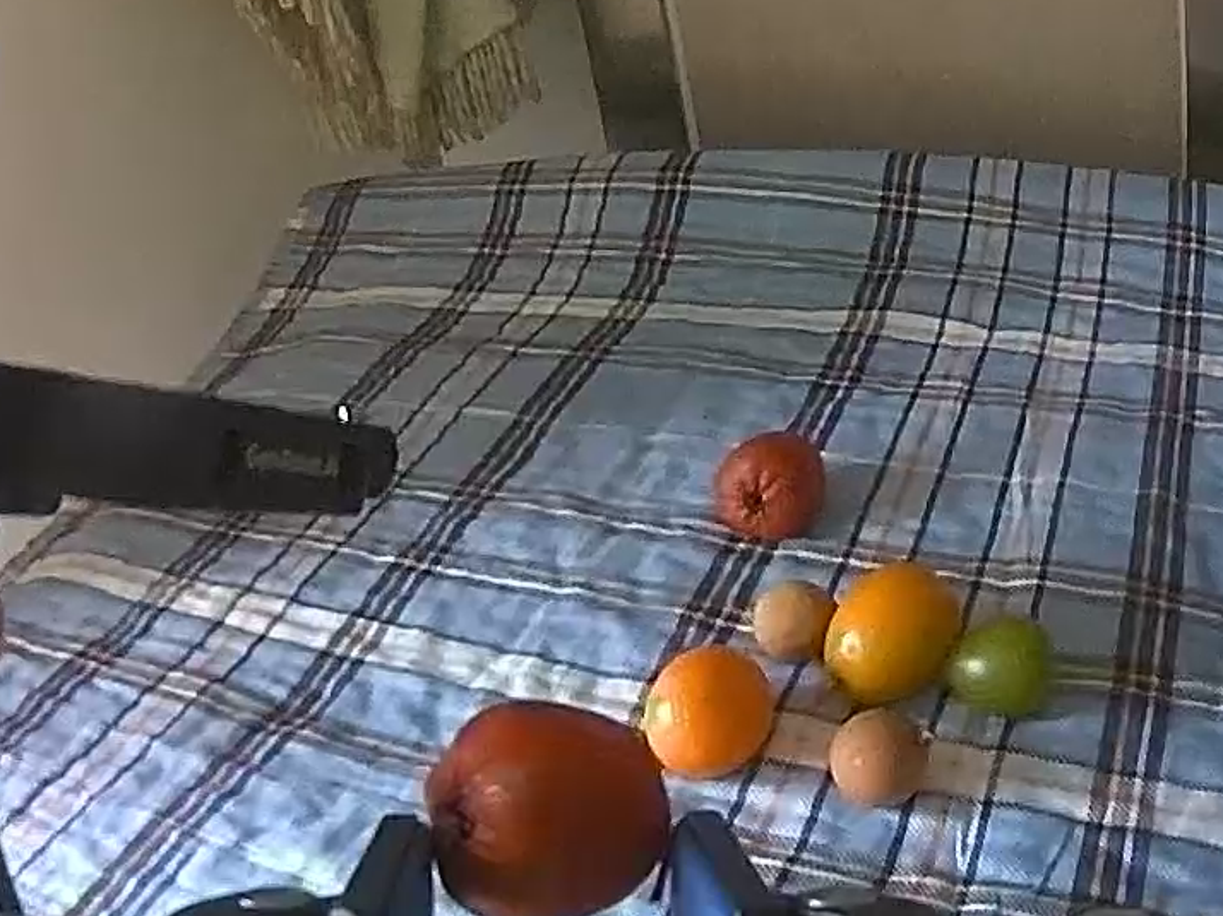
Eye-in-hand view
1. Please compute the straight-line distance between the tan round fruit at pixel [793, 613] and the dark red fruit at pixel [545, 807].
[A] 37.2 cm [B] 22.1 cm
[B]
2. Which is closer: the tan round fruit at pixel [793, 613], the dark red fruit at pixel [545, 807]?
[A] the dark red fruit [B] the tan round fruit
[A]
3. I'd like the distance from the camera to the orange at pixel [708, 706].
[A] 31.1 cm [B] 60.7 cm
[A]
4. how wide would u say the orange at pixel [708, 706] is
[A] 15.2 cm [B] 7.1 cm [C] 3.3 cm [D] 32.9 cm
[C]
